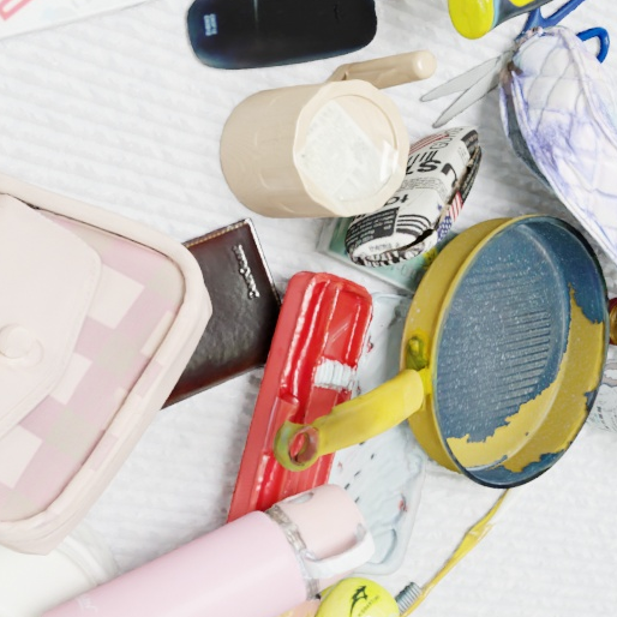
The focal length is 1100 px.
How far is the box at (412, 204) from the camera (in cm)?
71.1
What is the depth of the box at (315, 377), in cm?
76.3
